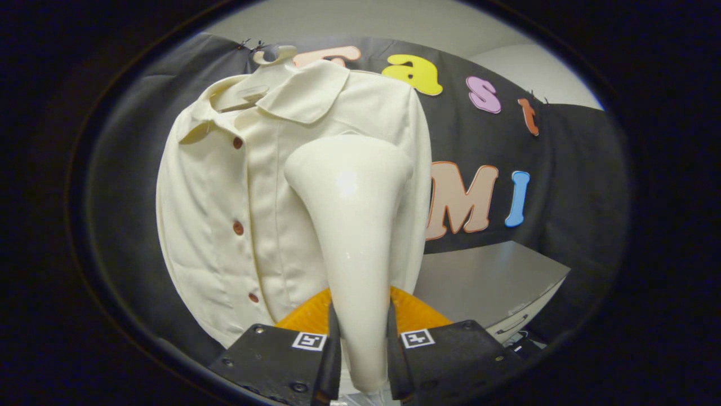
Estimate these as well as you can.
Need to know the nearer one: the cream garment steamer near (352, 226) or the spot at pixel (416, 334).
The spot at pixel (416, 334).

Need depth of the spot at pixel (289, 286) from the camera. (Unit: inches)
6.9 inches.

So how far away from us is the cream shirt near (236, 197) in this picture, in inches?
6.2 inches.

is the spot at pixel (256, 219) further away than 4.7 inches from cam
Yes.

Camera-to-grey worktop near (485, 276) range, in inches?
13.7 inches.

The spot at pixel (322, 326) further away than the spot at pixel (268, 173)?
No.

